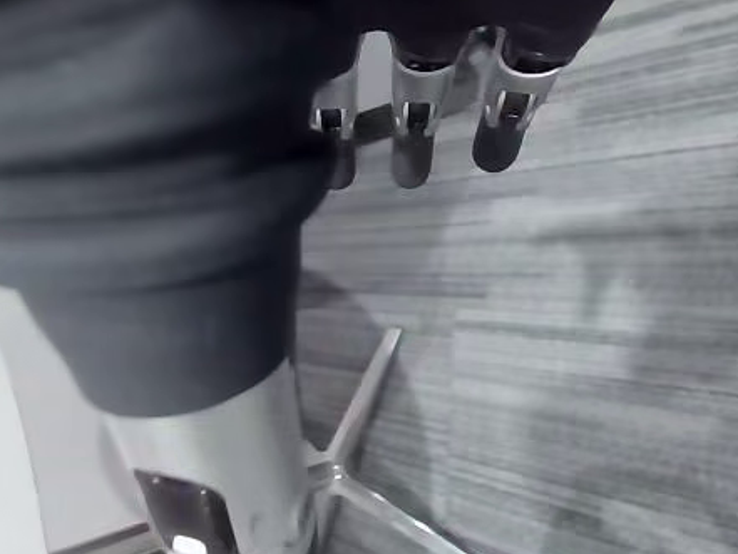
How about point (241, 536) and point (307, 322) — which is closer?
point (241, 536)

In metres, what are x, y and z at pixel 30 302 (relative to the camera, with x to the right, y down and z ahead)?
(-0.039, 0.003, 0.057)

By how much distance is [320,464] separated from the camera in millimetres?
777

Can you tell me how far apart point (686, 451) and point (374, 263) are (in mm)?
478

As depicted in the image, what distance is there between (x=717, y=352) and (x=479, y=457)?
311mm

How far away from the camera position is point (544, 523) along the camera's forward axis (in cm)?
63.8

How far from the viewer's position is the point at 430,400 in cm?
75.0

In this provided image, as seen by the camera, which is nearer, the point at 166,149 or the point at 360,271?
the point at 166,149

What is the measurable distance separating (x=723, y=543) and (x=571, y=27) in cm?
63.4

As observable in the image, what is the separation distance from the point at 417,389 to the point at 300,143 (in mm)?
736

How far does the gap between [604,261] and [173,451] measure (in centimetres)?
63.1

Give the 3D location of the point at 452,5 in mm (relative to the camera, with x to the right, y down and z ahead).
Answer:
(12, -39, 74)

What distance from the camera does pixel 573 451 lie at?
62.4cm

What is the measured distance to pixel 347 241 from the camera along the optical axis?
87.4 cm

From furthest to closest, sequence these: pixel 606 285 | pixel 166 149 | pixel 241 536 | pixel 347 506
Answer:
pixel 347 506
pixel 606 285
pixel 241 536
pixel 166 149

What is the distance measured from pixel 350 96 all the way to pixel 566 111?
0.601 m

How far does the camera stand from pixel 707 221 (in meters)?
0.558

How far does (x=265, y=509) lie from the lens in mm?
71

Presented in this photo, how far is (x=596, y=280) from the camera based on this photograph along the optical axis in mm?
620

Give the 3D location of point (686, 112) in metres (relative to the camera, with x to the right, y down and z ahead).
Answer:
(0.354, -0.184, 0.577)

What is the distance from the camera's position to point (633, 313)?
594mm

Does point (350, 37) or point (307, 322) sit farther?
point (307, 322)

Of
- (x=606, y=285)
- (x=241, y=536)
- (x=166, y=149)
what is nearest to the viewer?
(x=166, y=149)
